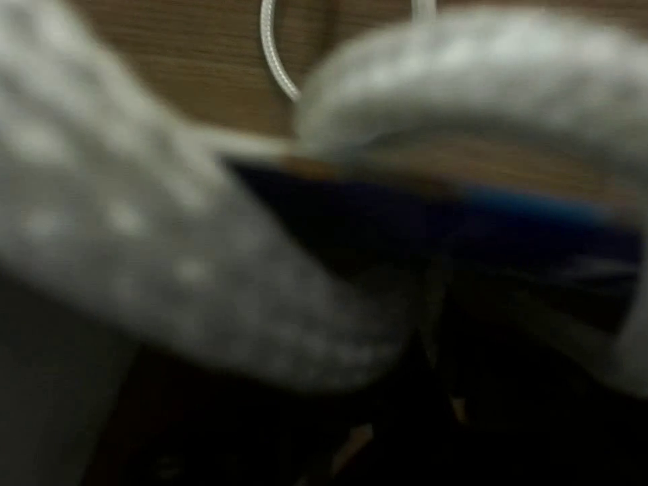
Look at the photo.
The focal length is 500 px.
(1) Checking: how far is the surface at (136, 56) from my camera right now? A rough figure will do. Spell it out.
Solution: two hundred forty-two millimetres
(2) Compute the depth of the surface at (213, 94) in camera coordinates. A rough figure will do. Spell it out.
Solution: two hundred forty-seven millimetres
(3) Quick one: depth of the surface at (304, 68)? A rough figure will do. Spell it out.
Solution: two hundred forty-one millimetres
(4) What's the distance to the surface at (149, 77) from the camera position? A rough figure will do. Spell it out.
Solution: two hundred forty-five millimetres
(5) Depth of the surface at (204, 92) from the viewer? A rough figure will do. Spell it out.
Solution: two hundred forty-seven millimetres
